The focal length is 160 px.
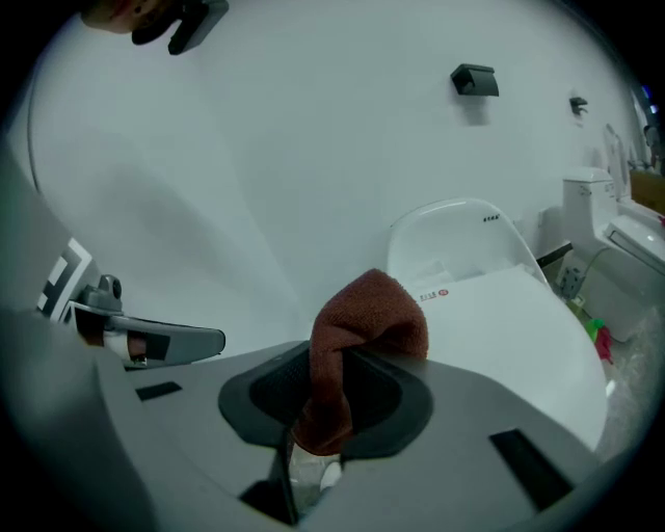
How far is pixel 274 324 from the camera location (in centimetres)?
65.1

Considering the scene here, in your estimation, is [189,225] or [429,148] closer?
[189,225]

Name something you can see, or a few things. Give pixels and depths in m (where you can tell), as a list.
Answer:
- dark red cloth (358, 343): 0.085 m
- white toilet (499, 301)

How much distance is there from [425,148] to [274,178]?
0.636 metres

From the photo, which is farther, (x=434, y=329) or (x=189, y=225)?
(x=189, y=225)

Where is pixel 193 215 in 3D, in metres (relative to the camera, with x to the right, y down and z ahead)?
(-0.462, -0.164, 0.406)

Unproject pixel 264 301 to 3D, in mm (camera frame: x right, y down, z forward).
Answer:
(-297, 160, 637)

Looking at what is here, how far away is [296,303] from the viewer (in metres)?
0.846

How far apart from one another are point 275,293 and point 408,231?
626 mm

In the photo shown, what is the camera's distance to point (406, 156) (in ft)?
1.645

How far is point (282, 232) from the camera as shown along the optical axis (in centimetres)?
72.1

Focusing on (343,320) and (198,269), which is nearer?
(343,320)

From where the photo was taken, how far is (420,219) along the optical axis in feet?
1.113

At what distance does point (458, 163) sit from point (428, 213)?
419 millimetres

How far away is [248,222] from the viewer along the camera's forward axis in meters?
0.665

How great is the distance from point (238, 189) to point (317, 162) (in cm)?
39.4

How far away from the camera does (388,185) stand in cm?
56.5

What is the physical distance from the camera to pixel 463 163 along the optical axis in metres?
0.459
